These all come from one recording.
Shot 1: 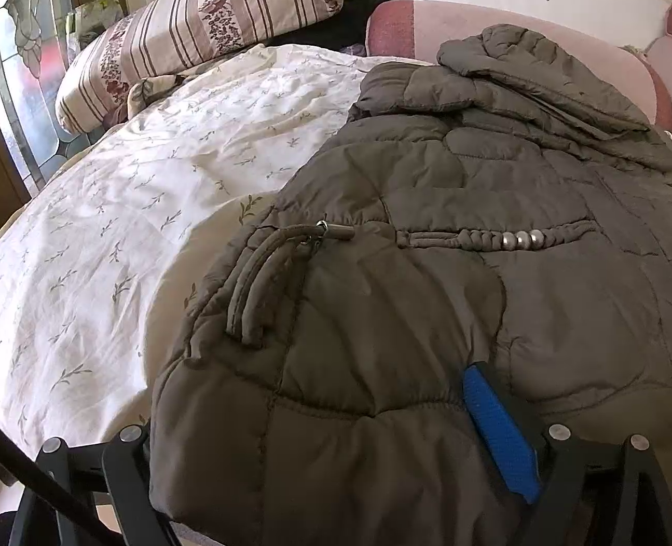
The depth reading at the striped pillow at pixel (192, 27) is 49 cm.
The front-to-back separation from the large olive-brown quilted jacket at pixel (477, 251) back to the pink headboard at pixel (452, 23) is 33 cm.
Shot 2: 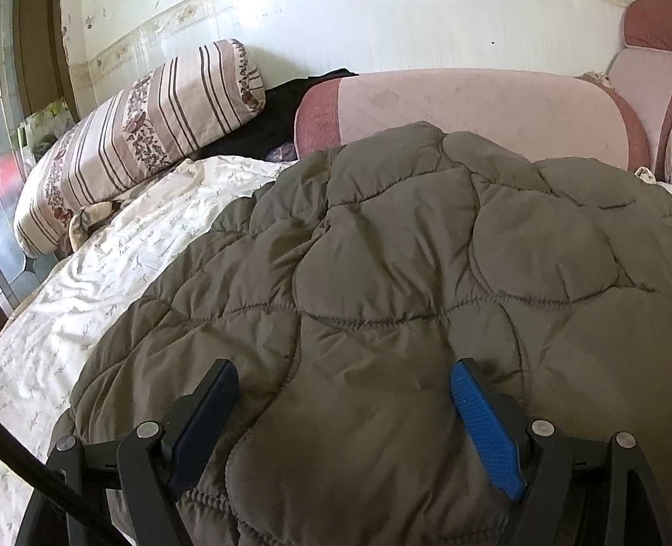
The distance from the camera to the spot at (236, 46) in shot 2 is 56 cm.
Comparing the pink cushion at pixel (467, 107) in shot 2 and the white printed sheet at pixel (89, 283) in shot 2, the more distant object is the pink cushion.
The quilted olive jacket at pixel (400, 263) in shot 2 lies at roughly 14 cm from the camera.
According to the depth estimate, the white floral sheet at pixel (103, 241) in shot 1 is 21 cm from the camera.
